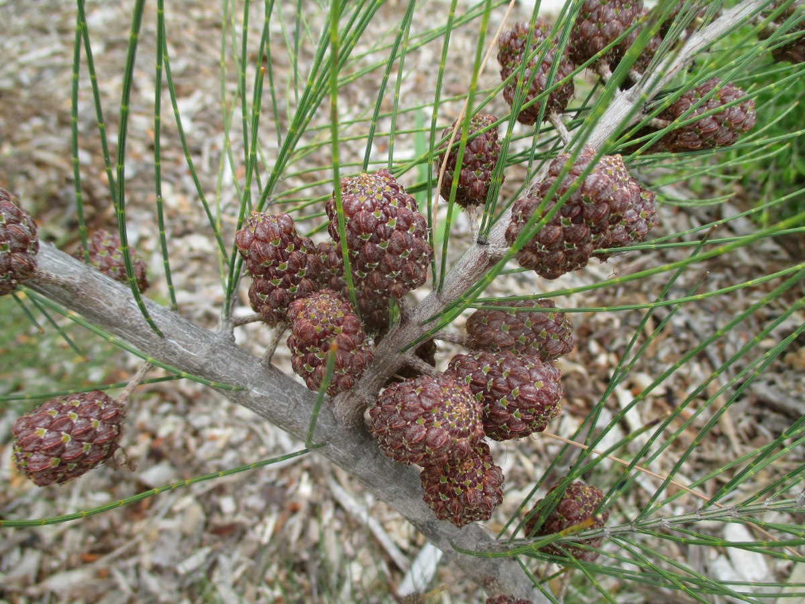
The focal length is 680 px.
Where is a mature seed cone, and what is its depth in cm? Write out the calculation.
Pixel: (583, 215)
Opposite edges: (516, 254), (639, 186)
Size in the image = sqrt((639 - 516)^2 + (254 - 186)^2) = 141 px
Physical size ≈ 2.6 cm
Depth = focal length * physical size / size in the image = 680 * 2.6 / 141 = 12.5 cm
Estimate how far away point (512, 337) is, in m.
0.153
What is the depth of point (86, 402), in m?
0.148
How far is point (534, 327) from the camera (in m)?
0.154
